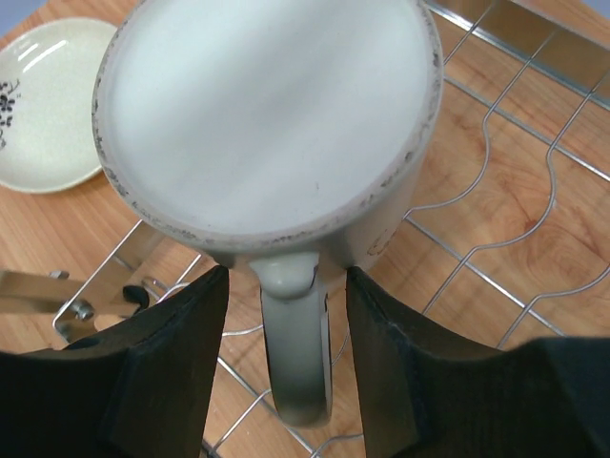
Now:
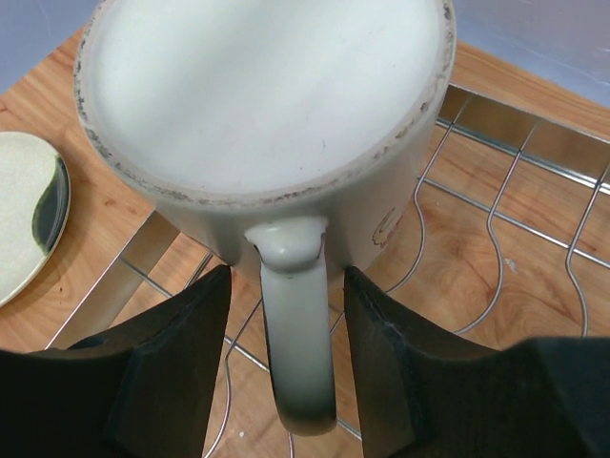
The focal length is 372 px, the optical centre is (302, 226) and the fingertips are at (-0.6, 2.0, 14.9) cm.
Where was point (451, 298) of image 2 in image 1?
[492, 223]
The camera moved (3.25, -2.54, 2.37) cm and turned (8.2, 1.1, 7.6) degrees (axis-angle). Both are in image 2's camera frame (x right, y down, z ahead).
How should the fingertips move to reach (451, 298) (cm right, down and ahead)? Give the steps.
Match in image 1: (492, 223)
Lens distortion: small
With the camera's turn undone = (492, 223) rotated by (-8.2, -1.1, -7.6) degrees = (485, 252)
Shift in y = 252 - 298 = -46 px
Pixels from centre = 252 - 226 = 26 px
Depth = (focal length * move down - pixels from centre * move ahead) / shift = (372 * (-2.54) - 26 * 2.37) / (-46) = (-944.88 - 61.62) / (-46) = -1006.5 / (-46) = 21.9 cm
Right of the camera = (x - centre x) * depth / focal length = (451 - 302) * 21.9 / 372 = 8.8 cm
Down from the camera = (y - centre y) * depth / focal length = (298 - 226) * 21.9 / 372 = 4.2 cm
Offset = (right, down, depth) - fingertips = (8.8, 4.2, 21.9) - (-0.6, 2.0, 14.9) = (9.4, 2.2, 7.0) cm
Would closing now pinch that exact spot? no
